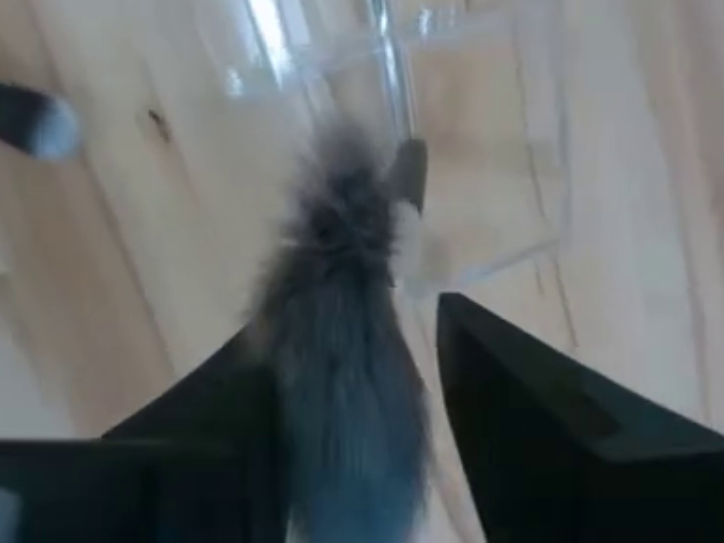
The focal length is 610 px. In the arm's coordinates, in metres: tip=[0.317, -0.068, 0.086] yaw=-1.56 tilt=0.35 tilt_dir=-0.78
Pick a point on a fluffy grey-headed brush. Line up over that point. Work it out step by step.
Fluffy grey-headed brush: pixel (360, 504)
Going straight down, the gripper lands at: (269, 227)
Offset right in the image ≈ -0.010 m (as if seen from straight overhead; perspective puts the point's pixel right of the landing spot)
Offset up in the image ≈ -0.021 m
Image right, in the arm's axes = (cos(yaw), sin(yaw)) = (cos(-1.56), sin(-1.56)) = (0.011, -1.000)
Image up, in the arm's axes = (-sin(yaw), cos(yaw)) = (1.000, 0.011)
Move = offset right * image right + offset up * image up = -0.010 * (0.011, -1.000) + (-0.021) * (1.000, 0.011) = (-0.021, 0.010) m
Goal = tip + move = (0.317, -0.068) + (-0.021, 0.010) = (0.296, -0.058) m
Length of the move = sqrt((-0.021)^2 + 0.010^2) = 0.023 m
Lined up before moving (within 0.02 m)? 0.023 >= 0.02, so no
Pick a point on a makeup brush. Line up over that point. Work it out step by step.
Makeup brush: pixel (31, 119)
Going straight down, the gripper lands at: (269, 227)
Offset right in the image ≈ -0.073 m
Offset up in the image ≈ 0.036 m
Image right, in the arm's axes = (cos(yaw), sin(yaw)) = (cos(-1.56), sin(-1.56)) = (0.011, -1.000)
Image up, in the arm's axes = (-sin(yaw), cos(yaw)) = (1.000, 0.011)
Move = offset right * image right + offset up * image up = -0.073 * (0.011, -1.000) + 0.036 * (1.000, 0.011) = (0.035, 0.073) m
Goal = tip + move = (0.317, -0.068) + (0.035, 0.073) = (0.352, 0.005) m
Length of the move = sqrt(0.035^2 + 0.073^2) = 0.081 m
Lined up before moving (within 0.02 m)? 0.081 >= 0.02, so no
